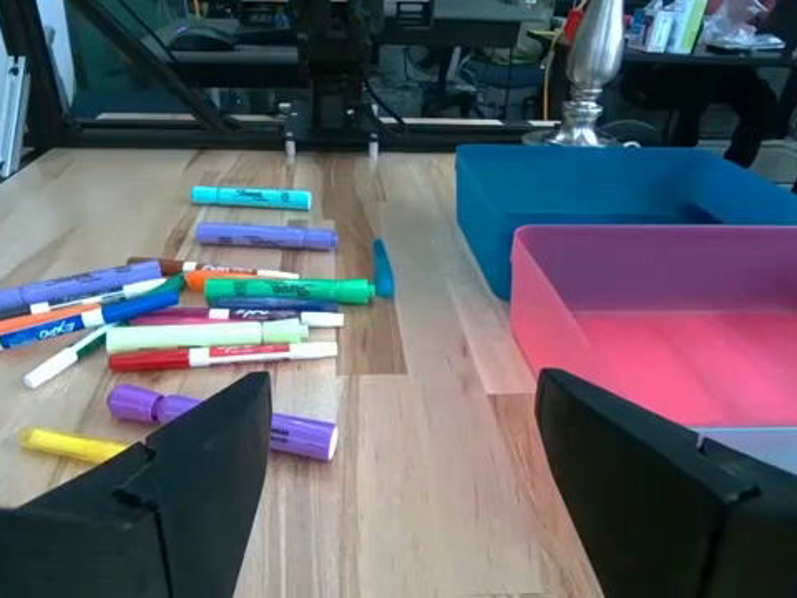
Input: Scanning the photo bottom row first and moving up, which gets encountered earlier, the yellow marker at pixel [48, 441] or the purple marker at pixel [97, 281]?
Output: the yellow marker
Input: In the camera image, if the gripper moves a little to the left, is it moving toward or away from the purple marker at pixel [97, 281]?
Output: toward
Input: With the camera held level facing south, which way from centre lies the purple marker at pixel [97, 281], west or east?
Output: east
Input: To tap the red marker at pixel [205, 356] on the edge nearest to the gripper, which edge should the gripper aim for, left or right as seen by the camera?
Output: right
